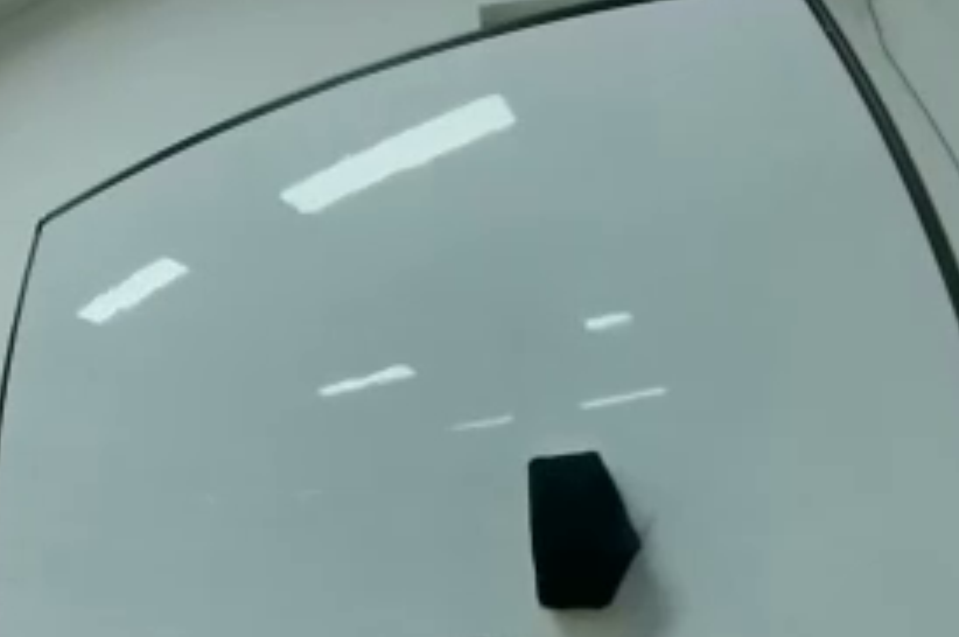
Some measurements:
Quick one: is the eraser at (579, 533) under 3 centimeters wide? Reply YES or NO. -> NO.
